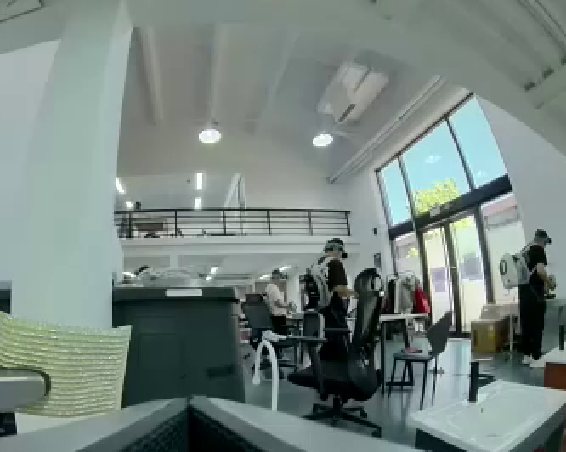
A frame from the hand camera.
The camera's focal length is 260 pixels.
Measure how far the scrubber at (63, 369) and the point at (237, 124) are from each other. 6.80m
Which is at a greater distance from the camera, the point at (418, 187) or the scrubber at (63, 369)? The point at (418, 187)
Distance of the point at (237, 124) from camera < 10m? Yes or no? Yes
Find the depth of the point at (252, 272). 6.27m
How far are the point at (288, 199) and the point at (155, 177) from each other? 3.36m
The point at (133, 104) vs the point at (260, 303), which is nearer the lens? The point at (260, 303)
